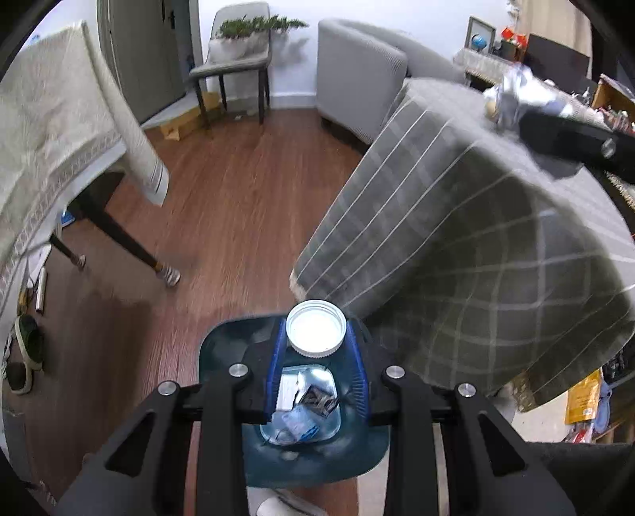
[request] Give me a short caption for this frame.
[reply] A robot gripper holds a white lid over an open bin in a home.
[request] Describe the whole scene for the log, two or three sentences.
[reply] A black gripper with blue-edged fingers holds a round white lid above an open dark teal bin with some rubbish in it. Around it is a room with a reddish-brown wood floor, a table under a grey checked cloth on the right and a cream cloth draped over furniture on the left. A grey armchair and a chair with a green plant on it stand near the back wall.
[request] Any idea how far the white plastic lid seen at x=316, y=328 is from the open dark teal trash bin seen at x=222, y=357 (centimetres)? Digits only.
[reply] 27.0
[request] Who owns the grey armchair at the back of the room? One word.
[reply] Unknown
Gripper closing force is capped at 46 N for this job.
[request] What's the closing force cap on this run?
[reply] 46 N
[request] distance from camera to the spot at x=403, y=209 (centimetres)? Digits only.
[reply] 22.3
